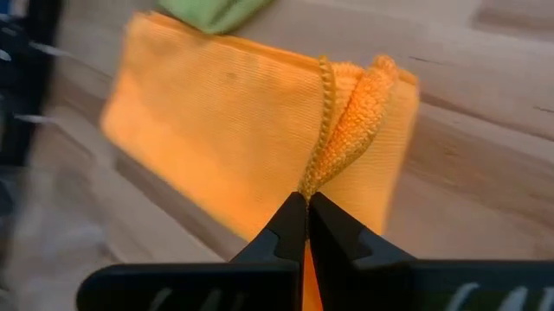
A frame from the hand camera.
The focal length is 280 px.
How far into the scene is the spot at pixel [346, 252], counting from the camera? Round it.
about 0.06 m
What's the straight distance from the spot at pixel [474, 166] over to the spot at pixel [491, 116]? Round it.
about 0.03 m
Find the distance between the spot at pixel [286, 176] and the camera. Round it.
about 0.20 m
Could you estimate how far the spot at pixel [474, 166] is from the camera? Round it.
about 0.16 m
